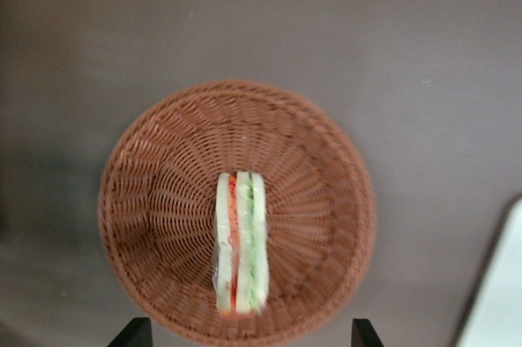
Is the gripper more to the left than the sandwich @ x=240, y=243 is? Nope.
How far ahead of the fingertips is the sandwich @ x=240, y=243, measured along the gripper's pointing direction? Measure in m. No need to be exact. 0.17
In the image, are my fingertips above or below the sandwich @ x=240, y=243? Below.
